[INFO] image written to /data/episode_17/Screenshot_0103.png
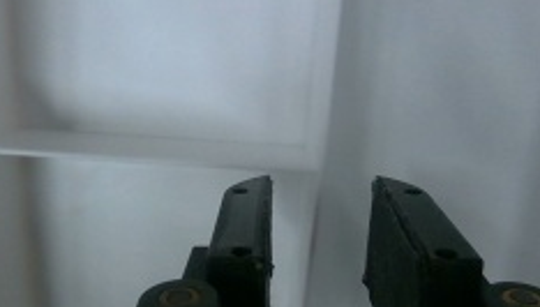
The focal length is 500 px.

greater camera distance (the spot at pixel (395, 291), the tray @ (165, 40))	tray @ (165, 40)
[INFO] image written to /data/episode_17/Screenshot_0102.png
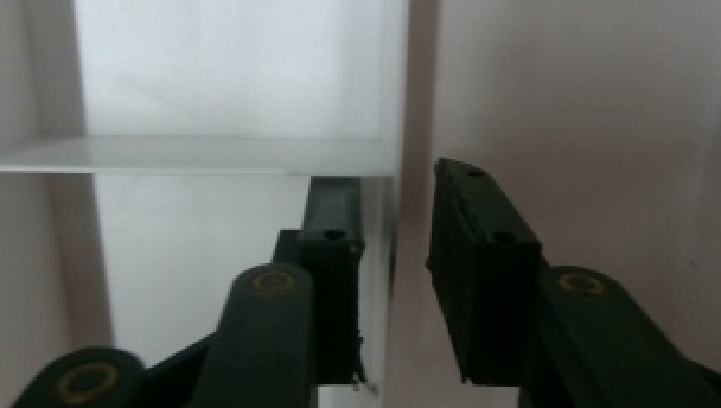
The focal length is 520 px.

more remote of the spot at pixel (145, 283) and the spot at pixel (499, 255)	spot at pixel (145, 283)
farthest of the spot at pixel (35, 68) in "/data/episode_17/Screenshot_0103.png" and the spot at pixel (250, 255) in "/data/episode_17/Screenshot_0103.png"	spot at pixel (35, 68) in "/data/episode_17/Screenshot_0103.png"
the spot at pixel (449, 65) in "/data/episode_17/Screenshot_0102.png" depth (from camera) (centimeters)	11.0
